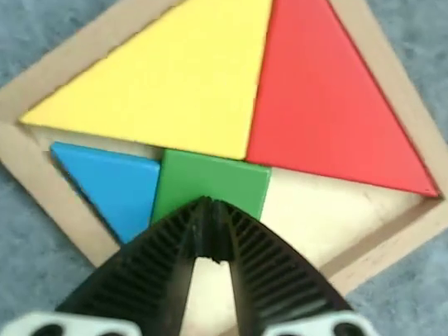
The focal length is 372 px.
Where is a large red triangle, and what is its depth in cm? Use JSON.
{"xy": [326, 105], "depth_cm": 11.8}
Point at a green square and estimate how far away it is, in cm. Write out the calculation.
Location: (219, 173)
Endpoints: (158, 185), (264, 204)
Size in the image = sqrt((264 - 158)**2 + (204 - 185)**2) = 108 px
True size ~ 3.6 cm
Distance from the camera = focal length * true size / size in the image = 372 * 3.6 / 108 = 12.4 cm
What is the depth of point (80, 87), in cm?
11.3
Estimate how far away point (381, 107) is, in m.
0.120
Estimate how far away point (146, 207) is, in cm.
12.3
